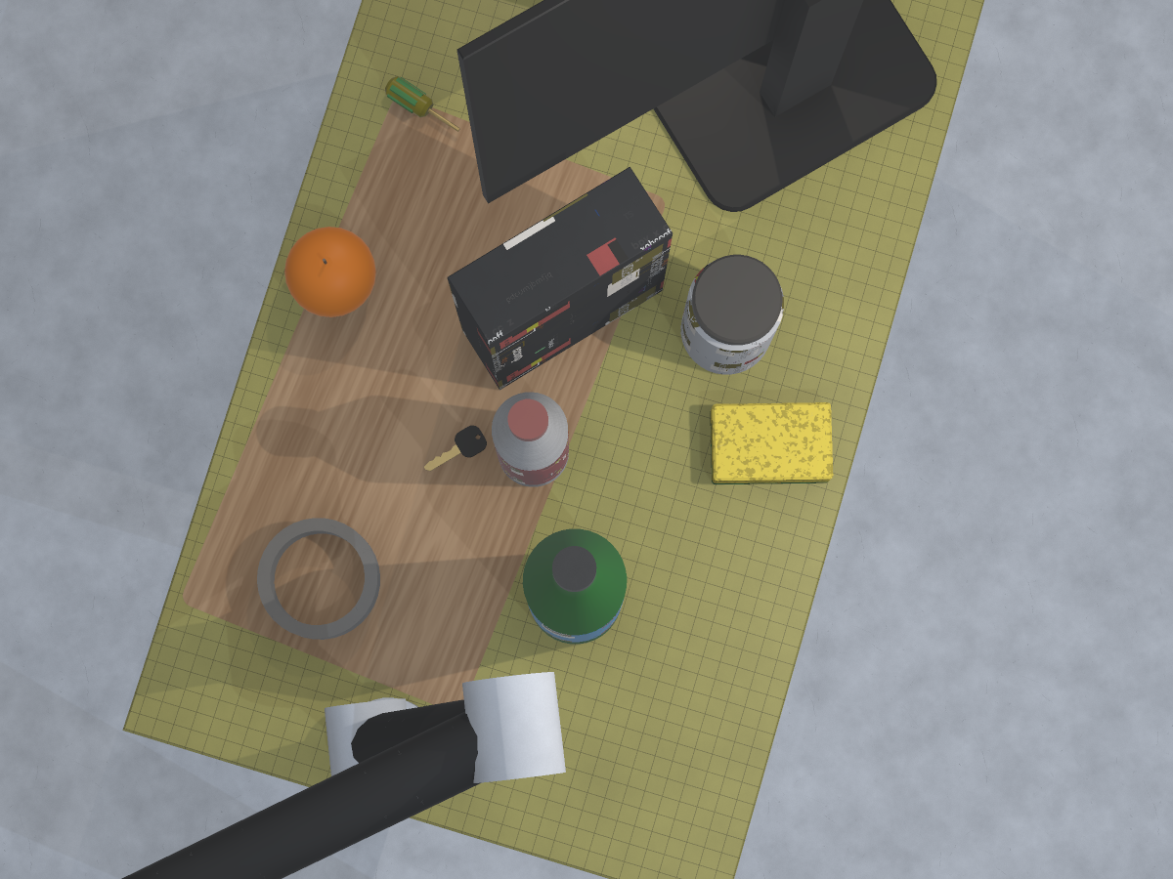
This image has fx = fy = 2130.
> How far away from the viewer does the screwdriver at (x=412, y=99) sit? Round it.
6 ft
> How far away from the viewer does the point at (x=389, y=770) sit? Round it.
4 ft
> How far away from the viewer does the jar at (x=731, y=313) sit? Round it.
5 ft
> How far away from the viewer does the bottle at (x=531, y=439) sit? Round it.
5 ft
